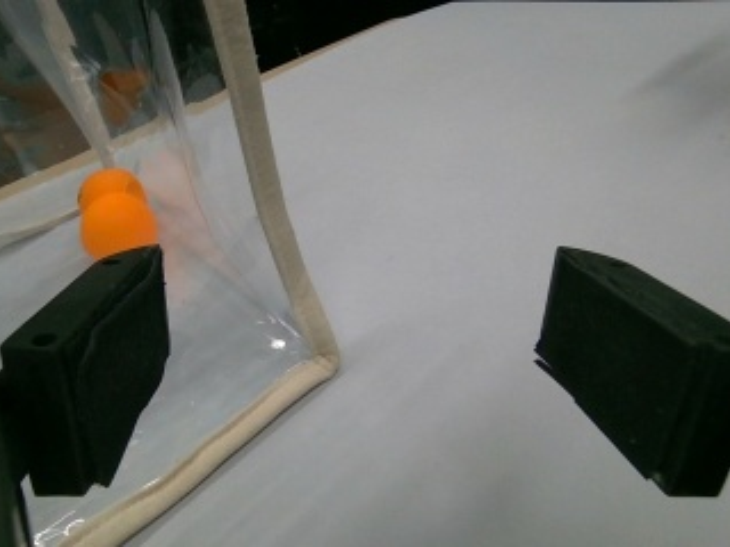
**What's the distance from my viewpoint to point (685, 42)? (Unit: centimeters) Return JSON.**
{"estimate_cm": 42.9}

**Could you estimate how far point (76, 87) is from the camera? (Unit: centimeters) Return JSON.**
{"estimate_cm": 28.2}

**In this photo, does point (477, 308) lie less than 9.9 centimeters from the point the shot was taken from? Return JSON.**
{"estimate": false}

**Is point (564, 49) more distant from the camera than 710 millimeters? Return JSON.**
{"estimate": false}

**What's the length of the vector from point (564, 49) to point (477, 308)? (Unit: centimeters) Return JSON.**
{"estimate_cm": 34.8}

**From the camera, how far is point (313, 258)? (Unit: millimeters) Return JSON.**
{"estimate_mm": 252}

